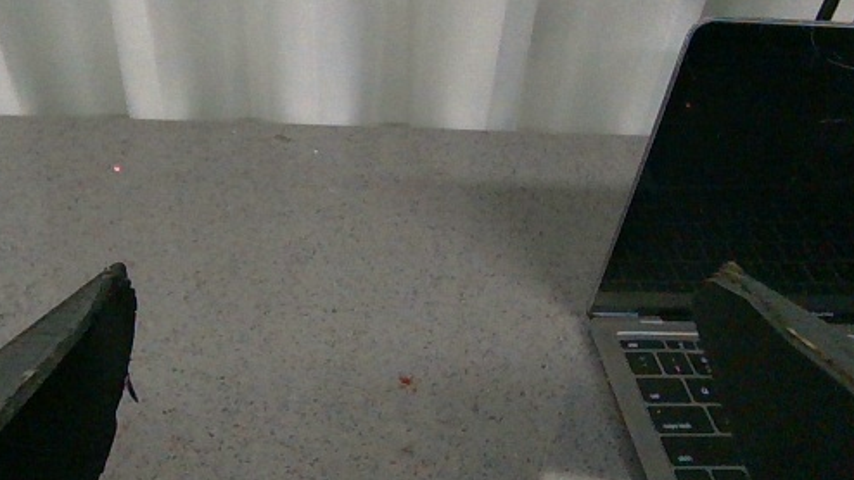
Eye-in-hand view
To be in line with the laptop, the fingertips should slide 20.9 cm right.
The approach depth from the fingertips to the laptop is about 22.3 cm.
